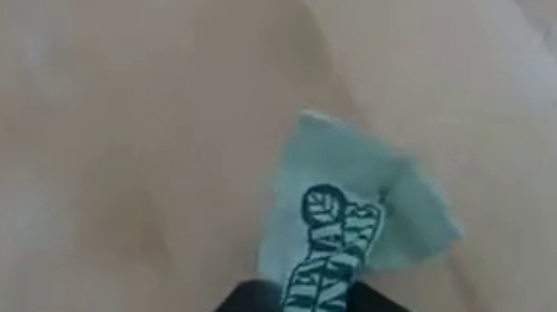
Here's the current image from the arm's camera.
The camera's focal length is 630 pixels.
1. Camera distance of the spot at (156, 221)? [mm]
about 108 mm
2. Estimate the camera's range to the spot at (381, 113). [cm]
about 12.2 cm
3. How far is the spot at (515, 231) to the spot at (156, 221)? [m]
about 0.063 m
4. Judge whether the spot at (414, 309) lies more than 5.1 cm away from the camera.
yes
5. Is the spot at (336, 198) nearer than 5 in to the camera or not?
yes
